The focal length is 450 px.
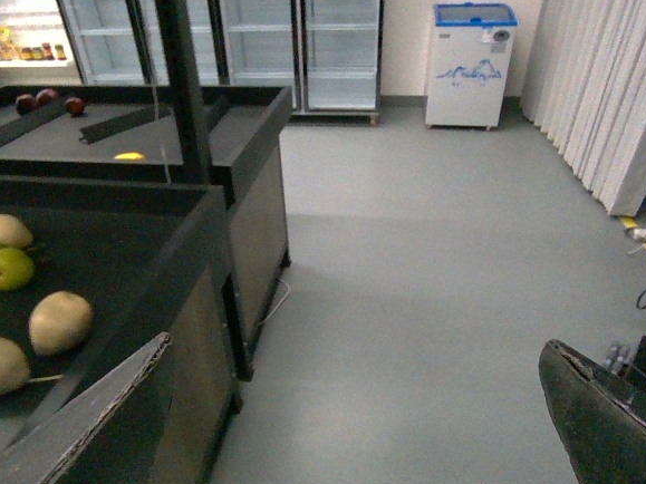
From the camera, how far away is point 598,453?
81 millimetres

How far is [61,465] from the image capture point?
0.062 meters

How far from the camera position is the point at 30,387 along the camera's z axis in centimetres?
62.6

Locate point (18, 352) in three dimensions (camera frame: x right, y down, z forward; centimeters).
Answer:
(-43.3, 15.8, 61.9)

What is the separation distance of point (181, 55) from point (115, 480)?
3.110 feet

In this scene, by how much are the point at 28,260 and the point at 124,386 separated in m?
0.881

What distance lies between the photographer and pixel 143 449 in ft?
0.275

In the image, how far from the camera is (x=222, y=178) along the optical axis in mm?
1016

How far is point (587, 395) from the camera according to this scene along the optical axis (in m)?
0.083

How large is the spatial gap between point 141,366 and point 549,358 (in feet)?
0.281

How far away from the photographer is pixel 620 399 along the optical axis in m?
0.077

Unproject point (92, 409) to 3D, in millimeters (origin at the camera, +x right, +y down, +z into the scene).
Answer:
(-38, 28, 72)

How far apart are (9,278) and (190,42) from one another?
22.17 inches

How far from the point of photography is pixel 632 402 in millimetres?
76

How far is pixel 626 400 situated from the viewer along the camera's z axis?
0.251 feet

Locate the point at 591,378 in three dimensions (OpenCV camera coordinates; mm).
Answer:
(51, 26, 83)
